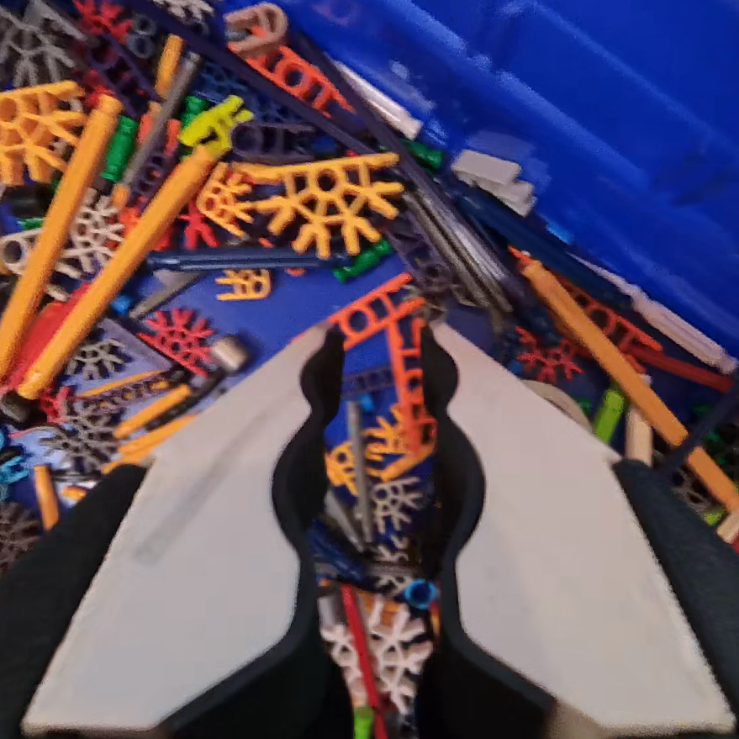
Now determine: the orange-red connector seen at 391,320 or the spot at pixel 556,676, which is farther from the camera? the orange-red connector seen at 391,320
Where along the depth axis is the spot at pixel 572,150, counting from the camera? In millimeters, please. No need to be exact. around 147 millimetres
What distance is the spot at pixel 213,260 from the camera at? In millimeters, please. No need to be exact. around 186 millimetres
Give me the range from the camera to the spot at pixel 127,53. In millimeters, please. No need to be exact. around 188 millimetres
